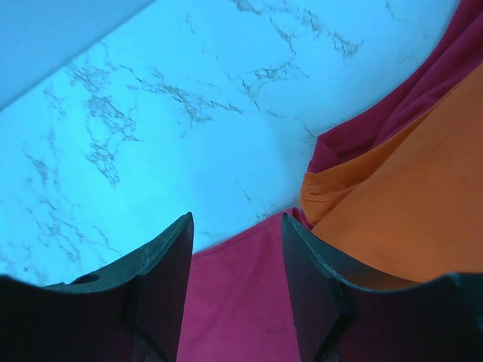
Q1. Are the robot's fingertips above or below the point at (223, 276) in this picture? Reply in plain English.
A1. In the picture, the robot's fingertips are above the point at (223, 276).

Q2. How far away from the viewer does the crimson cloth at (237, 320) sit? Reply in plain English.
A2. Estimated at 25.1cm.

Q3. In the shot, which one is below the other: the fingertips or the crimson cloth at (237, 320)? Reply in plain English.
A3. The crimson cloth at (237, 320) appears below the fingertips in the shot.

